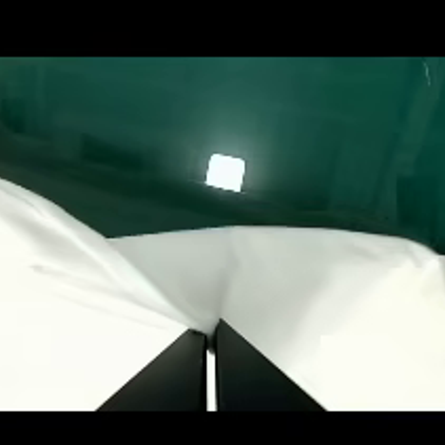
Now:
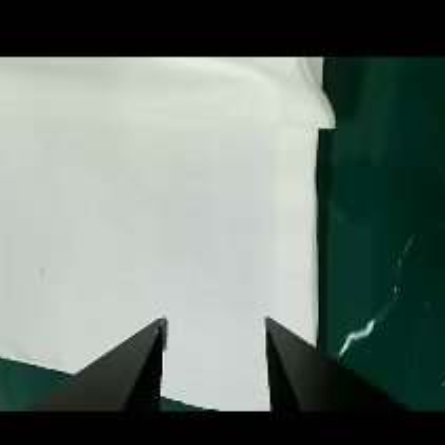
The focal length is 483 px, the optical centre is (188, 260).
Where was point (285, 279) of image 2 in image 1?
out of view
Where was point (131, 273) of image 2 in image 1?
out of view
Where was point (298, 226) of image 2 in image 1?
out of view
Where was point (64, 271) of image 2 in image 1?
out of view
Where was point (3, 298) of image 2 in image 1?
out of view
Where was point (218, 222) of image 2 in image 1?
out of view
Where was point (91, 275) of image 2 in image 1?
out of view
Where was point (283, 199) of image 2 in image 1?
out of view
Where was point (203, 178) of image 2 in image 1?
out of view
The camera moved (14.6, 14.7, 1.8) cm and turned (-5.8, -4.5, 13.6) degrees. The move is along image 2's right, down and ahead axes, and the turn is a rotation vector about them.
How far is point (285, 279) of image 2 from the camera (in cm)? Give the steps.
Same point in image 1: out of view, so can't triangulate
Depth ≈ 28.8 cm
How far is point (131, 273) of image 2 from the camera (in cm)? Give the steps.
Same point in image 1: out of view, so can't triangulate
Depth ≈ 32.8 cm
